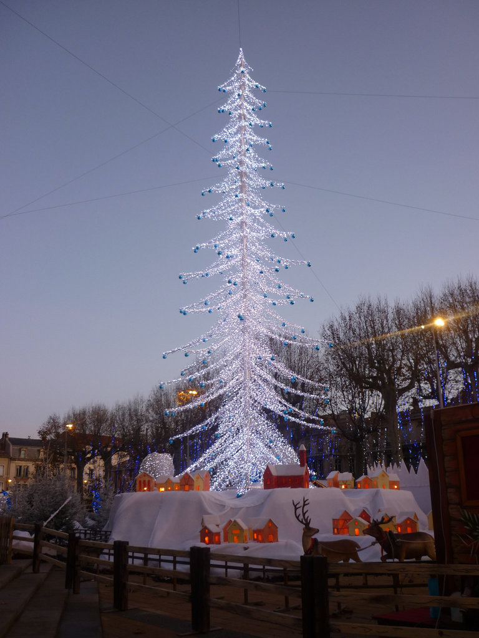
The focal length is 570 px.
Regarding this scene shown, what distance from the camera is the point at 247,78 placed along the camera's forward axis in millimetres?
25969

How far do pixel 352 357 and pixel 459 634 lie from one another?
92.6 ft

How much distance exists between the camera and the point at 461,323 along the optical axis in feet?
98.8

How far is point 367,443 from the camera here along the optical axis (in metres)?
40.8

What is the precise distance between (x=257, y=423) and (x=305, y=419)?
17.5 metres

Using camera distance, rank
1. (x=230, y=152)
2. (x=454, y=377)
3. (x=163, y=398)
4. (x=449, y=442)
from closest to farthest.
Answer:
(x=449, y=442) → (x=230, y=152) → (x=454, y=377) → (x=163, y=398)

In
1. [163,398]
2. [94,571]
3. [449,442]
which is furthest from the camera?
[163,398]

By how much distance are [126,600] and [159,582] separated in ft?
28.2

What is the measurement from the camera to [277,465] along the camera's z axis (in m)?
22.2

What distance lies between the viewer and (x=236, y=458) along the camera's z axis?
23281 mm

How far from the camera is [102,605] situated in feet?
38.8

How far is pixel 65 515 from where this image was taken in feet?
88.3

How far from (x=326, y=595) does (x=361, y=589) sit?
1048 cm

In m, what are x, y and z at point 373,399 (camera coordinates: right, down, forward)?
(8.23, 4.97, 34.84)

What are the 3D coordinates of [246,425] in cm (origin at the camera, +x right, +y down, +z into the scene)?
(29, 432, 2291)

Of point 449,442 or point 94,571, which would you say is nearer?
point 449,442

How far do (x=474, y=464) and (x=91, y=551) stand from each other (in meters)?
20.8

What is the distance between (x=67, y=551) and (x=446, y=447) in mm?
8997

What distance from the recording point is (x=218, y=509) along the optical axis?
21531mm

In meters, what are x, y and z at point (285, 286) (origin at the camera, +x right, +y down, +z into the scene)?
(2.01, -1.42, 24.56)

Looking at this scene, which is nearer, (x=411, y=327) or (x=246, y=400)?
(x=246, y=400)

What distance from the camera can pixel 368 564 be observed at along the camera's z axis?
6957 mm

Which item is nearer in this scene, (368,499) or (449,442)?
(449,442)
